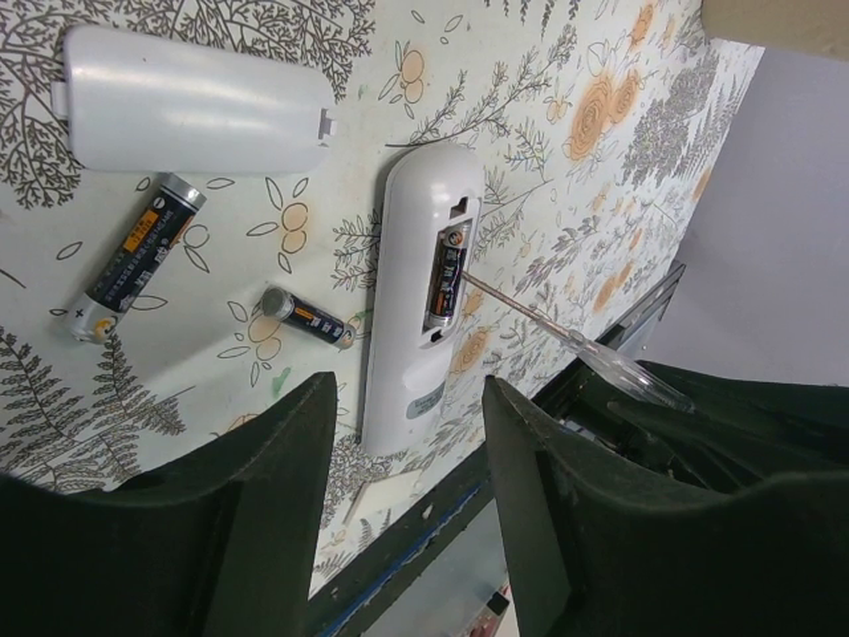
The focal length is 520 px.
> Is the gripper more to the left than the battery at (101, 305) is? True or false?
False.
